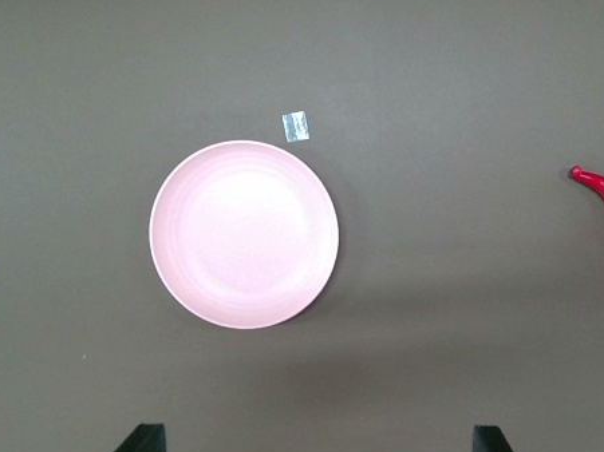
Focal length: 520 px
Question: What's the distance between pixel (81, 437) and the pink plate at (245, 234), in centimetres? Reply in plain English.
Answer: The direct distance between pixel (81, 437) and the pink plate at (245, 234) works out to 30.5 centimetres.

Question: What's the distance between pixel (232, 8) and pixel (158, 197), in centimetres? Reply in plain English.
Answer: The direct distance between pixel (232, 8) and pixel (158, 197) works out to 21.2 centimetres.

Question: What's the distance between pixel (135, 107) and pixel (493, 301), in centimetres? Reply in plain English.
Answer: The direct distance between pixel (135, 107) and pixel (493, 301) works out to 43.9 centimetres.

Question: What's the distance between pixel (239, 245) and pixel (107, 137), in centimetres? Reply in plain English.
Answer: The direct distance between pixel (239, 245) and pixel (107, 137) works out to 18.3 centimetres.

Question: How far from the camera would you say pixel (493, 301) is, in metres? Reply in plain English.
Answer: Pixel (493, 301) is at a depth of 0.549 metres.

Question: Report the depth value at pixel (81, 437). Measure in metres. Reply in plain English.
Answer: Pixel (81, 437) is at a depth of 0.609 metres.

